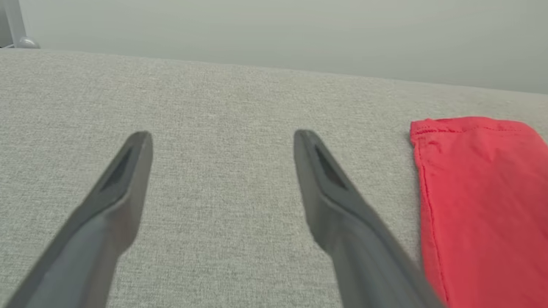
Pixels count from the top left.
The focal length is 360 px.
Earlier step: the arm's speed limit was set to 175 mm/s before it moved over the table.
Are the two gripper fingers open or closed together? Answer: The gripper fingers are open, with a gap between them.
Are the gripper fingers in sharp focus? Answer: No, the gripper fingers look blurry compared with the surface behind them.
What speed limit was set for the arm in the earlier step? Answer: The arm's speed limit was set to 175 mm/s.
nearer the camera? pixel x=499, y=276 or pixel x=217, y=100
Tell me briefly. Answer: Pixel x=499, y=276 and pixel x=217, y=100 differ in depth, and the closer of them is pixel x=499, y=276.
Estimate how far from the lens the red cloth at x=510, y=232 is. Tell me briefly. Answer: The camera is separated from the red cloth at x=510, y=232 by 9.7 in.
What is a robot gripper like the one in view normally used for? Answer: It is normally used for grasping and holding objects.
